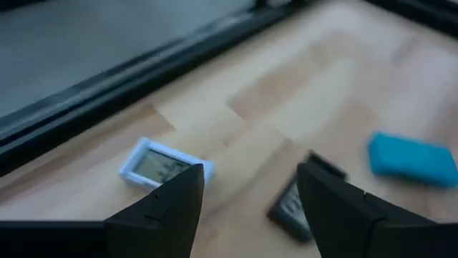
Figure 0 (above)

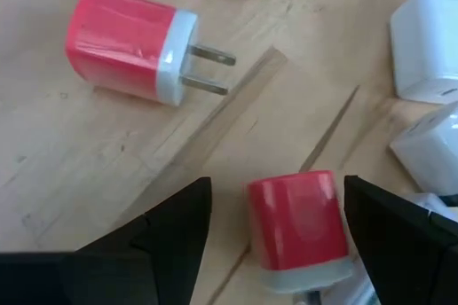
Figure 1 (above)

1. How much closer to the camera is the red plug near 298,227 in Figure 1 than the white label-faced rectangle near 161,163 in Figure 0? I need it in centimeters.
8.7cm
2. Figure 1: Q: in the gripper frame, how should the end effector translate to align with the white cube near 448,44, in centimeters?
7.0cm to the right, 5.3cm up
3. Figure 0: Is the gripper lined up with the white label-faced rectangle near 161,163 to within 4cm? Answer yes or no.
no
